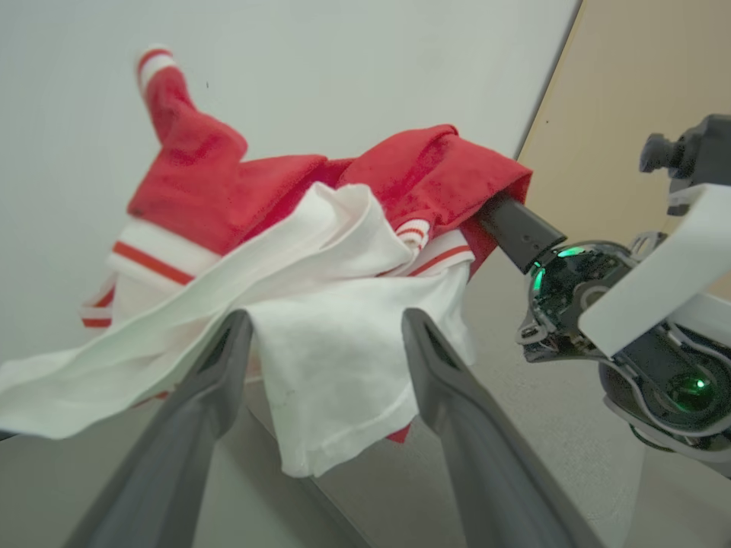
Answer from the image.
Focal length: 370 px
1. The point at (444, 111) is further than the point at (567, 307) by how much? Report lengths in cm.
93.5 centimeters.
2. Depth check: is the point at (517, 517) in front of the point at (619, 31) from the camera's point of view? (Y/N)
Y.
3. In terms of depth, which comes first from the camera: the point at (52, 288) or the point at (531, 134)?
The point at (52, 288).
